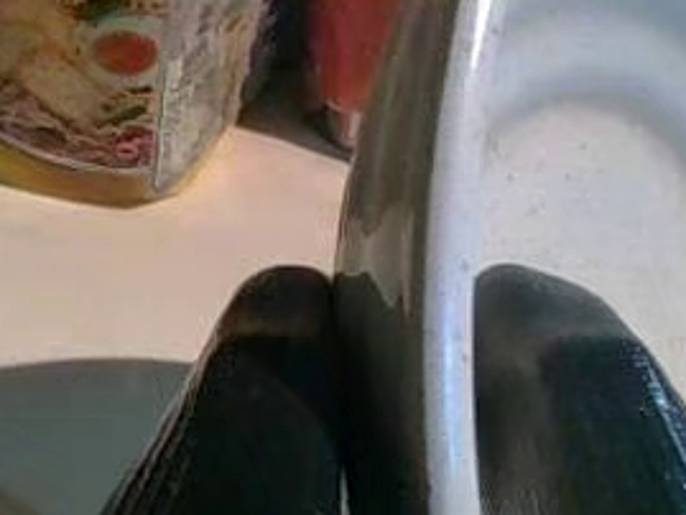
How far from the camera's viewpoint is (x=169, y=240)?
0.309 meters

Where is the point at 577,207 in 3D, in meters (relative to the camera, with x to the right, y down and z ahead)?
(0.034, -0.007, 0.153)

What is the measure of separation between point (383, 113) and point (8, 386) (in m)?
0.180

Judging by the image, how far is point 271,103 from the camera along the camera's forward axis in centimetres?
40.7

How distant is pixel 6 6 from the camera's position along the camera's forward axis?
0.930 ft

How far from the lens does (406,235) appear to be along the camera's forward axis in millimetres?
73

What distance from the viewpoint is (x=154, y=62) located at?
290 millimetres

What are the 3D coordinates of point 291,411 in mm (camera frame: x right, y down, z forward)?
(-3, 10, 71)

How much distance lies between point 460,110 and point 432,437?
0.073 feet

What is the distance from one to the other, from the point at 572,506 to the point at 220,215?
0.269 m

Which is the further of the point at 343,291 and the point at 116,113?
the point at 116,113

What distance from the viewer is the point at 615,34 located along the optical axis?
15.1 centimetres

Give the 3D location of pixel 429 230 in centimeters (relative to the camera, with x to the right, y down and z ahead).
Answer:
(0.6, -0.2, 7.1)

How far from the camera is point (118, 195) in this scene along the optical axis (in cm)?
31.4

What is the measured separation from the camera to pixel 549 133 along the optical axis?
147 mm

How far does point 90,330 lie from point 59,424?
0.119 feet

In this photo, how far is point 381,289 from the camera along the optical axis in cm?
7.8

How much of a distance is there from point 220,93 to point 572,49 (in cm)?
21.5

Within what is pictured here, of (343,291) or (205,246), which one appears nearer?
(343,291)

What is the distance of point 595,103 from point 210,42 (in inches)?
7.40
